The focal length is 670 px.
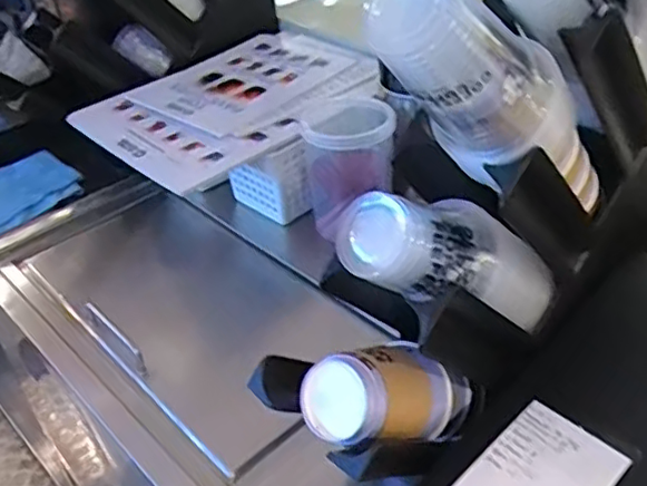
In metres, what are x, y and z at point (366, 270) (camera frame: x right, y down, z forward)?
(0.029, 0.018, 0.451)

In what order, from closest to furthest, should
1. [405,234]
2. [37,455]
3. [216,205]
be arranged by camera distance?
1. [405,234]
2. [216,205]
3. [37,455]

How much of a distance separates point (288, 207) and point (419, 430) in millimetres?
475

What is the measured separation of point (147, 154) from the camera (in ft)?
2.877

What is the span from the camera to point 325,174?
91.5cm

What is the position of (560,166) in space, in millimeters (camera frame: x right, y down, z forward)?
(178, -57, 502)

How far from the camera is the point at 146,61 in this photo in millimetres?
1053

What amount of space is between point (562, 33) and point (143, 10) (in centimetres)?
89.6

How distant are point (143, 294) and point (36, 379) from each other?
2.390ft

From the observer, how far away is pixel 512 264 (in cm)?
51.4

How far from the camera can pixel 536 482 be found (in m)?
0.480

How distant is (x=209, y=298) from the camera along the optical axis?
1163 millimetres

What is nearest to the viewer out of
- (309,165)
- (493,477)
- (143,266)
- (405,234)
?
(405,234)

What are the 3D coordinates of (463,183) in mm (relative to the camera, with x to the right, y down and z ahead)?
(111, -47, 530)

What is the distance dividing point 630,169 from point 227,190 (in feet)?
2.032

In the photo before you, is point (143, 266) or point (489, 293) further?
point (143, 266)

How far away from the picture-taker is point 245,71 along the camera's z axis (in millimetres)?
975

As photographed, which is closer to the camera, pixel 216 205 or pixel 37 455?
pixel 216 205

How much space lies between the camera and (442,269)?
0.464 meters

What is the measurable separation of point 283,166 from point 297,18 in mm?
352

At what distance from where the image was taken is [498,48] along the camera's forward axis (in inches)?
15.52

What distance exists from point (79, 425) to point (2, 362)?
559 millimetres

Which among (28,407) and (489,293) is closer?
(489,293)
